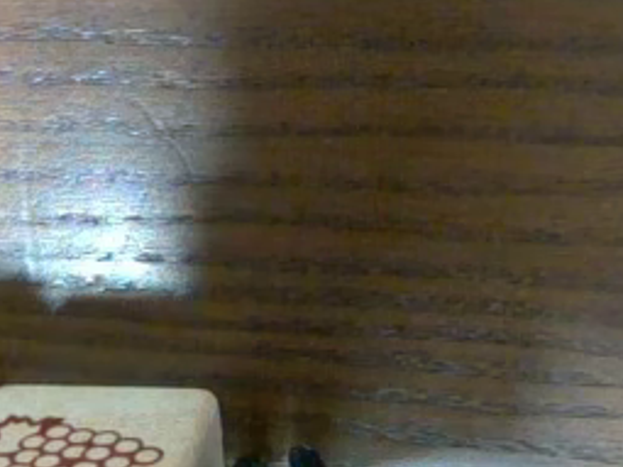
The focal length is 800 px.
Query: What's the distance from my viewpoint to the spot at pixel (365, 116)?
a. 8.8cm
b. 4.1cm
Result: a. 8.8cm
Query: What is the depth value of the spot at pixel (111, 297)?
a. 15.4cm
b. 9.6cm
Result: b. 9.6cm
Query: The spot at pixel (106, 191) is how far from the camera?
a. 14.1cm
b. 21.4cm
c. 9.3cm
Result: c. 9.3cm
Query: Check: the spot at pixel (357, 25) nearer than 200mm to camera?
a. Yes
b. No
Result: a. Yes
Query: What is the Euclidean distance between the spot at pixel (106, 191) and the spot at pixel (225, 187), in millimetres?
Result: 14mm
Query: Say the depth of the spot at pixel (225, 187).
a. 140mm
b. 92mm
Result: b. 92mm
